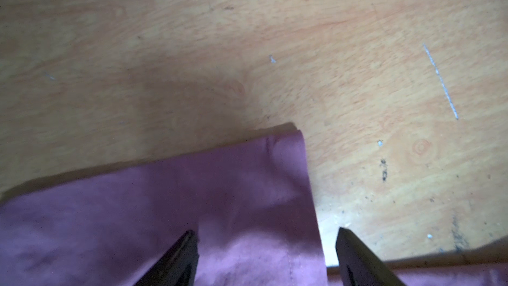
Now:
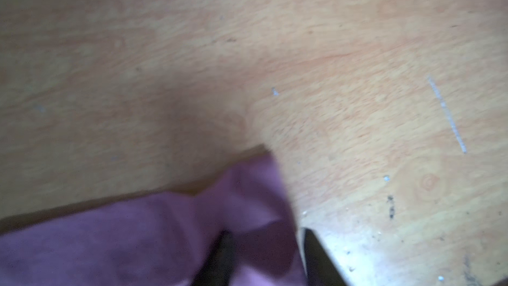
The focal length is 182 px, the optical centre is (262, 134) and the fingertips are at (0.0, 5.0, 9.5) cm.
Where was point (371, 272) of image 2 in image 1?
[364, 230]
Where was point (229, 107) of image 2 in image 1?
[228, 74]
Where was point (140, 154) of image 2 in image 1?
[145, 119]
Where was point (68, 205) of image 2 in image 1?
[83, 168]
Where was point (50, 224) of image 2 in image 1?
[70, 185]
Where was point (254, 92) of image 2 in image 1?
[252, 59]
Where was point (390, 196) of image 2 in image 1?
[383, 160]
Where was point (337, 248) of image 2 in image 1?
[332, 208]
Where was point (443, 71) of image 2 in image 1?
[438, 39]
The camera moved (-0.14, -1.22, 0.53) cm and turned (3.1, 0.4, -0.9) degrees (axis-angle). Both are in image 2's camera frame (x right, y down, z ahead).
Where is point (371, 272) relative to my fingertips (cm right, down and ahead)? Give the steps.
In image 1: (364, 230)
Lens distortion: small, but non-square pixels can throw off triangulation
Depth by eye ≈ 10.6 cm
Right of the camera ≈ 6.4 cm
Down from the camera ≈ 7.6 cm
Offset = (right, down, depth) − fingertips = (6.4, 7.6, 10.6) − (0.0, 5.0, 9.5) = (6.4, 2.6, 1.1) cm
Would closing now pinch that exact spot? no
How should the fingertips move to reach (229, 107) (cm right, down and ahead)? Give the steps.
In image 1: (228, 74)
Lens distortion: small, but non-square pixels can throw off triangulation
Depth by eye ≈ 9.6 cm
Right of the camera = (x − centre x) × depth / focal length = (229 − 262) × 9.6 / 182 = -1.7 cm
Down from the camera = (y − centre y) × depth / focal length = (107 − 134) × 9.6 / 182 = -1.4 cm
Offset = (right, down, depth) − fingertips = (-1.7, -1.4, 9.6) − (0.0, 5.0, 9.5) = (-1.7, -6.4, 0.1) cm
Would closing now pinch that exact spot? no
